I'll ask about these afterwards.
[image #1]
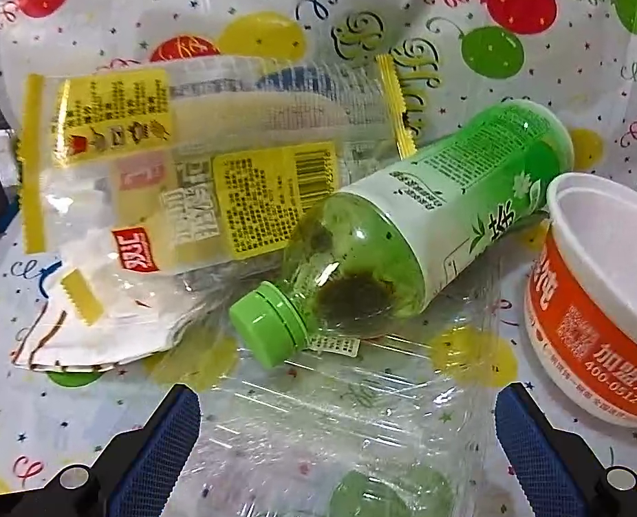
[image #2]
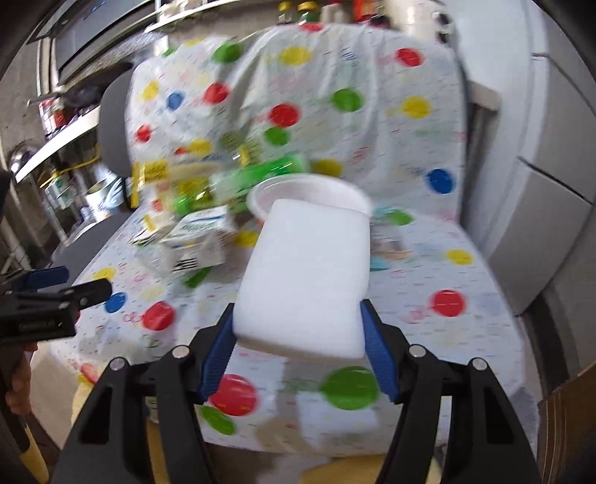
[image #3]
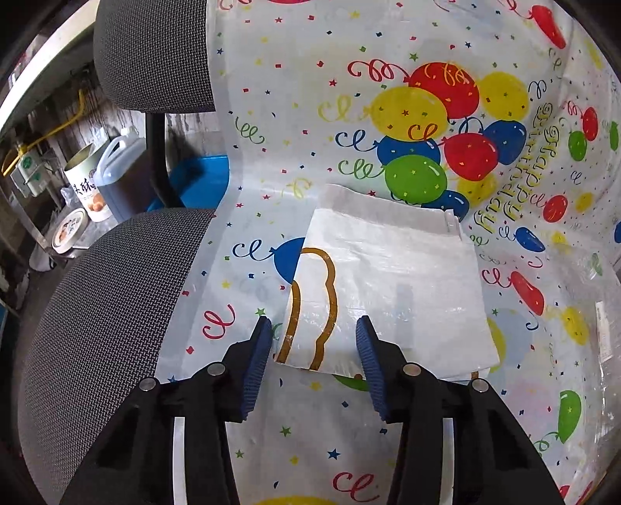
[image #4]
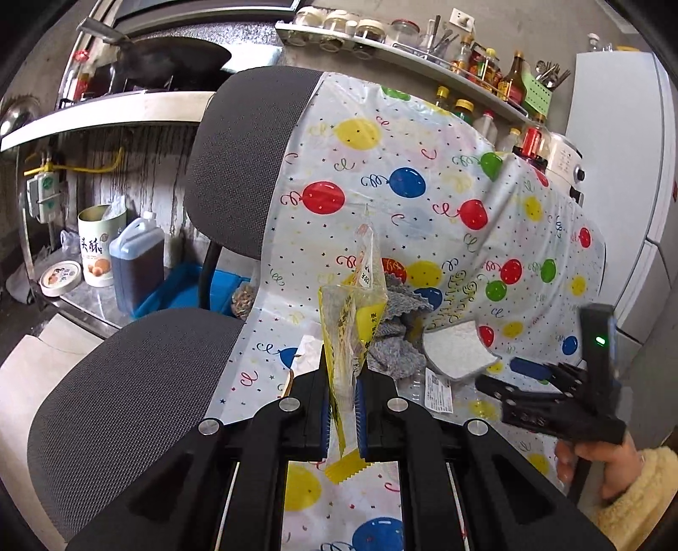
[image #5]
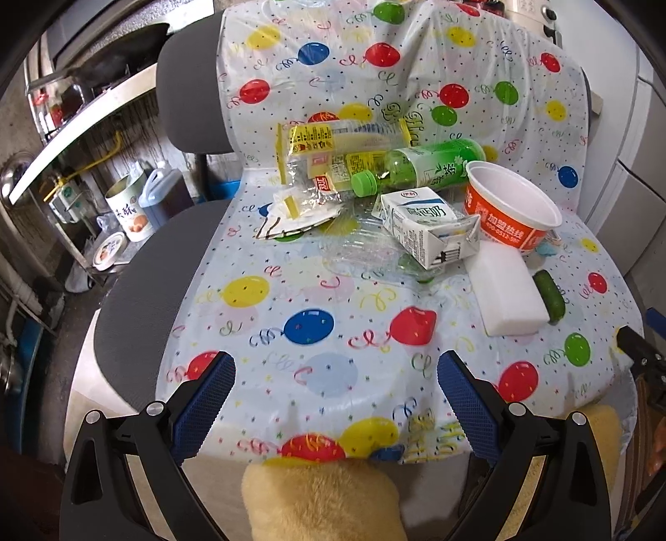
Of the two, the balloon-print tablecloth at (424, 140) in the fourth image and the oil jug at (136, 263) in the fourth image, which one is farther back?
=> the oil jug
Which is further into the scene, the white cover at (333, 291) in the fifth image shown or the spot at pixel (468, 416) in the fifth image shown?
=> the white cover at (333, 291) in the fifth image shown
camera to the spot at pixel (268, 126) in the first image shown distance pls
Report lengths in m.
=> 0.195 m
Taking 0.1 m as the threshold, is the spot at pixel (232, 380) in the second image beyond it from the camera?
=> yep
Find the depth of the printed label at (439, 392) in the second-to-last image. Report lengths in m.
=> 0.274 m
